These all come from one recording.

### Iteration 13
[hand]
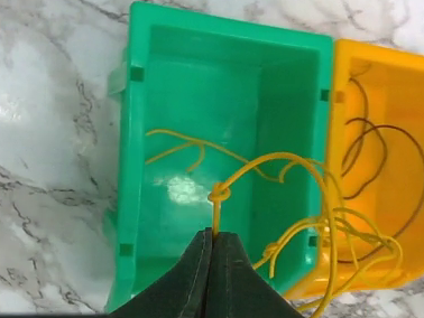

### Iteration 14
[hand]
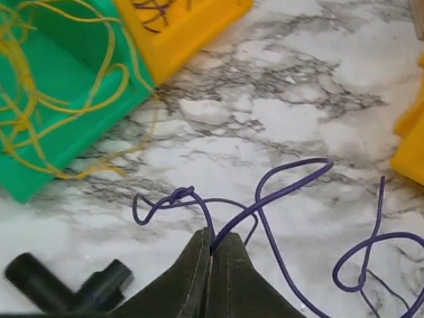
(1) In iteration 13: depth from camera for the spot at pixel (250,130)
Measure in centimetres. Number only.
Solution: 32.8
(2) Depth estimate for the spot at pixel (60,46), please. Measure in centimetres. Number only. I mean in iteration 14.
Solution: 34.4
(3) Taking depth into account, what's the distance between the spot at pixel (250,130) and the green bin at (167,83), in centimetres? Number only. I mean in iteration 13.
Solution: 7.0
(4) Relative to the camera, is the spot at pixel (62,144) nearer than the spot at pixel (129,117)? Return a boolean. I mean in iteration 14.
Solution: true
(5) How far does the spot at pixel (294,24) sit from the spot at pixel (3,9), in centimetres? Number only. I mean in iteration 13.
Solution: 19.9
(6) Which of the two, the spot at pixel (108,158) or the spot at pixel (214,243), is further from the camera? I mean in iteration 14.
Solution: spot at pixel (108,158)
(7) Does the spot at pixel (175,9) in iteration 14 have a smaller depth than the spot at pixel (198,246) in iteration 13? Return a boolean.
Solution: false
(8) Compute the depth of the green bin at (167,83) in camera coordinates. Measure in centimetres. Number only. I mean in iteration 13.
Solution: 30.5
